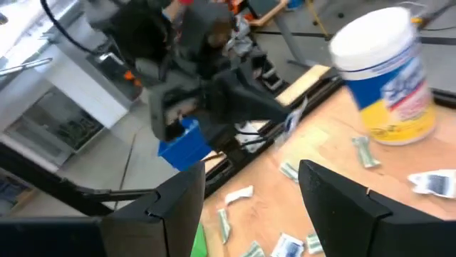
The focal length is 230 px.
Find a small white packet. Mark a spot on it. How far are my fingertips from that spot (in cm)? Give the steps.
Where the fingertips would meet: pixel (251, 169), depth ≈ 10.9 cm
Small white packet: pixel (244, 193), depth ≈ 55.8 cm
Ahead = object depth - fingertip depth = 55.8 - 10.9 = 44.9 cm
Right of the fingertips ≈ 2.7 cm
Down from the fingertips ≈ 13.3 cm
Distance = sqrt(ahead^2 + right^2 + down^2) = sqrt(44.9^2 + 2.7^2 + 13.3^2) = 46.9 cm
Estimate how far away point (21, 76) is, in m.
4.847
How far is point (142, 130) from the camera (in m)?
4.579
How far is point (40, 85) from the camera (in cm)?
501.9
